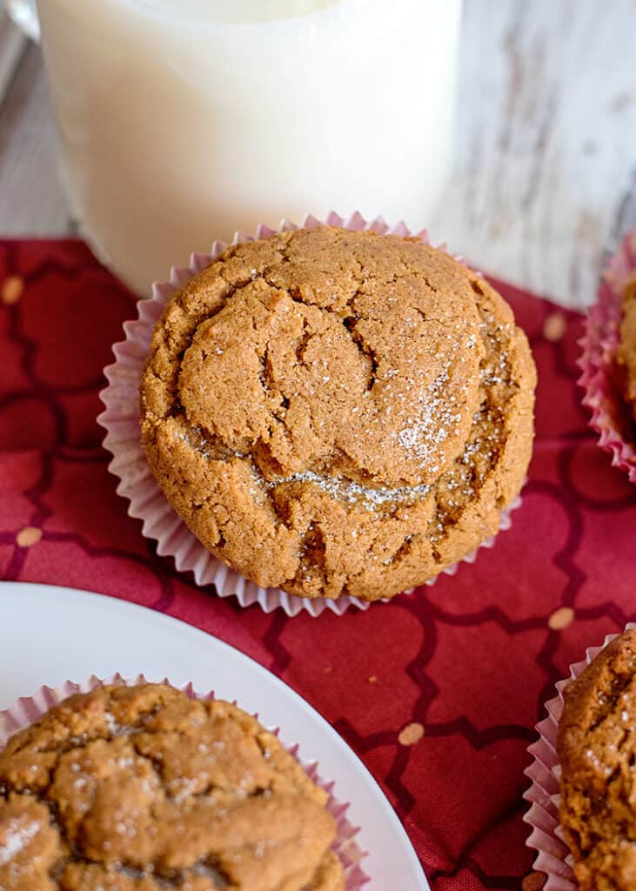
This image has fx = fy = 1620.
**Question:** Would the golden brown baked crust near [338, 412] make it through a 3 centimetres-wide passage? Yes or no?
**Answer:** No

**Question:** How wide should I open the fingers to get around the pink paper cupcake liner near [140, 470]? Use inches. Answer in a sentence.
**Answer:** The width across the pink paper cupcake liner near [140, 470] works out to 3 inches.

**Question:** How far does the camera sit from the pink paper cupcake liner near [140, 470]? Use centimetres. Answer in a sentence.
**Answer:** In this image, the depth of the pink paper cupcake liner near [140, 470] is roughly 30 centimetres.

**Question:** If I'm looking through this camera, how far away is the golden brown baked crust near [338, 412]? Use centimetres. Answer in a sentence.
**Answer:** The golden brown baked crust near [338, 412] sits 27 centimetres from the camera.

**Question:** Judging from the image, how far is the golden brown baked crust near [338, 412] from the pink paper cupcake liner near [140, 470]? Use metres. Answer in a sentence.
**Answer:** In the real scene, the golden brown baked crust near [338, 412] and the pink paper cupcake liner near [140, 470] are separated by 0.04 metres, point to point.

